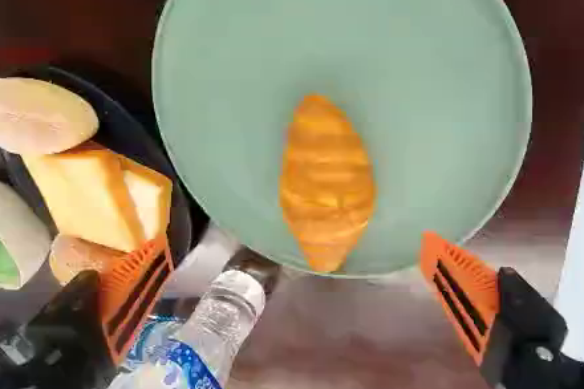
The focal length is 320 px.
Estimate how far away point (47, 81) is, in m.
0.28
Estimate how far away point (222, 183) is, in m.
0.27
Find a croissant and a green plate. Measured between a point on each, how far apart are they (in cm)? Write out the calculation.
Croissant: pixel (325, 185), depth ~ 20.2 cm
Green plate: pixel (429, 45), depth ~ 17.6 cm
Offset across the image ~ 9.6 cm
Depth offset = 20.2 - 17.6 = 2.6 cm
Distance = sqrt(offset across the image**2 + depth offset**2) = sqrt(9.6**2 + 2.6**2) = 9.9 cm
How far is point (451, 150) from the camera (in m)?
0.20
